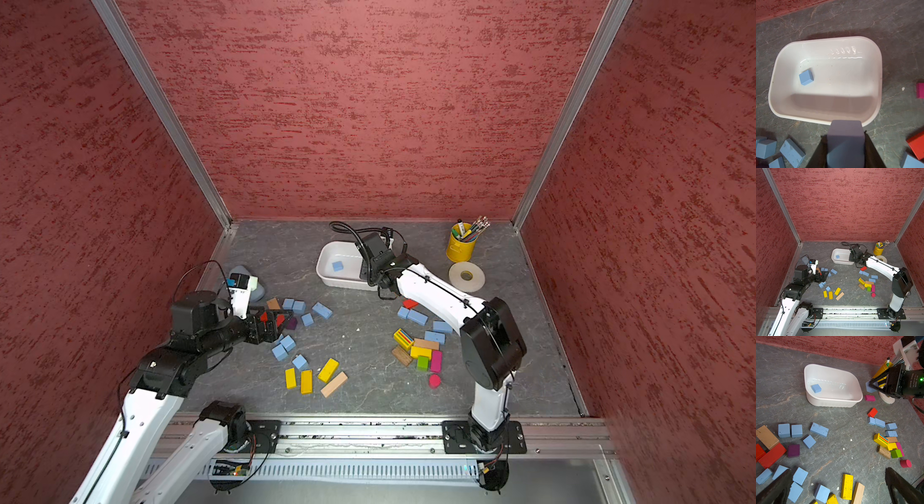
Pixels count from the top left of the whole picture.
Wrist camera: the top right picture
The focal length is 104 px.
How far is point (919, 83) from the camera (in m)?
0.210
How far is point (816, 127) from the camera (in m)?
0.261
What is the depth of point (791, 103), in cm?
27.2
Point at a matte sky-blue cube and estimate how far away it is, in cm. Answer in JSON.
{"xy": [846, 149], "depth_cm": 8.0}
